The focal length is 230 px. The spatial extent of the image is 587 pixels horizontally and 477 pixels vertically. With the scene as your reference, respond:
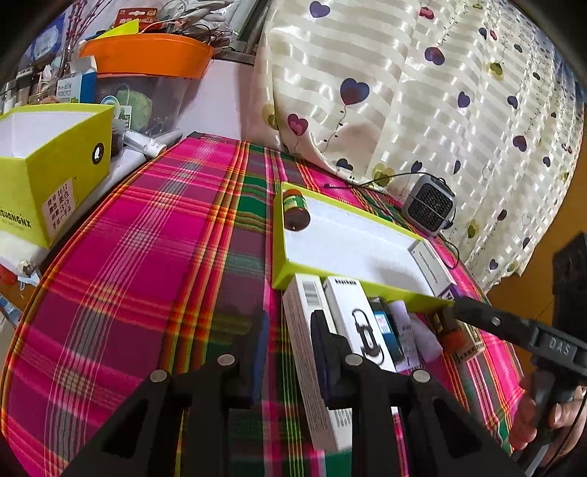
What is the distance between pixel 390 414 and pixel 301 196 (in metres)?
0.251

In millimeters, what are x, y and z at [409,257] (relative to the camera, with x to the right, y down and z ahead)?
(199, -1, 342)

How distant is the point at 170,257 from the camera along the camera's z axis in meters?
0.171

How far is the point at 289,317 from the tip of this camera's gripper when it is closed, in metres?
0.037

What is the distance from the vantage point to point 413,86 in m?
0.386

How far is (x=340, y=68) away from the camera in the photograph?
1.105 ft

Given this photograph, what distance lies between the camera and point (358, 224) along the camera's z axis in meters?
0.327

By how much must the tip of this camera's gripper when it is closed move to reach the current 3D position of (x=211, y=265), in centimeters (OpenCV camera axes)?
(-6.7, -2.8, 5.3)

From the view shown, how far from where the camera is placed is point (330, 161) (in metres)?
0.492

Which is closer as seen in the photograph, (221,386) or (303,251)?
(221,386)

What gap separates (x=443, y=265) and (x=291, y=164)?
0.366 m

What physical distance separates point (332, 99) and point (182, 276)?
439 mm

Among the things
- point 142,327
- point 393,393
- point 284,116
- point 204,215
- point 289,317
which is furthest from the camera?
point 284,116

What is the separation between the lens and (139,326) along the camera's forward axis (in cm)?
12.1

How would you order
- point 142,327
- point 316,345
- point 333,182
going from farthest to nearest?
point 333,182
point 142,327
point 316,345

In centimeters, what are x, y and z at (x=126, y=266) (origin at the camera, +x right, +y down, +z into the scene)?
(-13.2, 0.7, 14.5)

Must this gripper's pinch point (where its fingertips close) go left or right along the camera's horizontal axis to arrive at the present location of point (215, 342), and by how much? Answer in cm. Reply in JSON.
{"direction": "left", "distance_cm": 5.0}

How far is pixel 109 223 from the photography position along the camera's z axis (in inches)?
6.49

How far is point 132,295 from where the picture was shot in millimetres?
133

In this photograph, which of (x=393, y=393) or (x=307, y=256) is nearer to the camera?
(x=393, y=393)

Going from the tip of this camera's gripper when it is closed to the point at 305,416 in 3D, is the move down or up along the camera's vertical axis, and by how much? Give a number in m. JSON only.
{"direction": "down", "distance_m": 0.068}

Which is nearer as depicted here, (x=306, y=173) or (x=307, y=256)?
(x=307, y=256)

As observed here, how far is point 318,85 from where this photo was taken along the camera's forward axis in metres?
0.366

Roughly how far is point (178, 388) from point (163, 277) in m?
0.112

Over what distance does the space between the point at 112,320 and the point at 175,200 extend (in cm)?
15.7

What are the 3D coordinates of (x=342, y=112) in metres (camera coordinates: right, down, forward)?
(0.107, -0.298, 0.385)

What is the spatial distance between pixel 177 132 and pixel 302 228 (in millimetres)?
412
